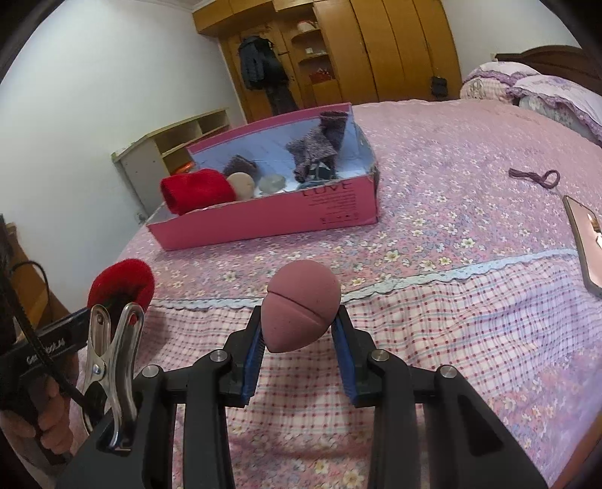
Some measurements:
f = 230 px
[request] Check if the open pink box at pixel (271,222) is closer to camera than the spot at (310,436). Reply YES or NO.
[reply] NO
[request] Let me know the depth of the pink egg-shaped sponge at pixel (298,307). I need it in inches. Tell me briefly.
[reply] I'd say 4.0 inches.
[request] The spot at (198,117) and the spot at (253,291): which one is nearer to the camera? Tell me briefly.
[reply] The spot at (253,291) is in front.
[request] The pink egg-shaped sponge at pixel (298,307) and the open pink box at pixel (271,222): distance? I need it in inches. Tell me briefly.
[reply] About 5.3 inches apart.
